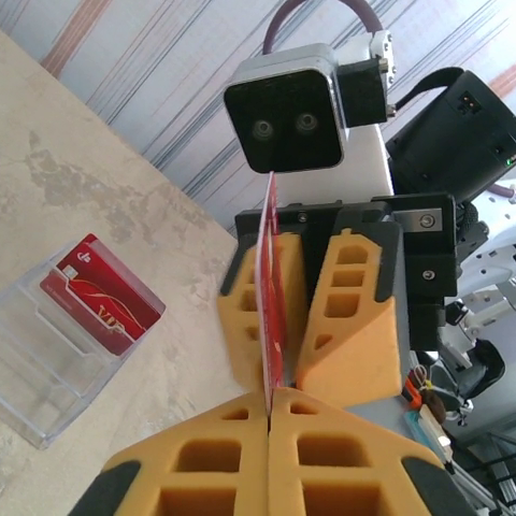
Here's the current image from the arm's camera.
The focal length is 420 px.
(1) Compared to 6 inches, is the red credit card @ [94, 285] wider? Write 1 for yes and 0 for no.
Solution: 0
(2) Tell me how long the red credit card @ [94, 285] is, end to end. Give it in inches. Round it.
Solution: 4 inches
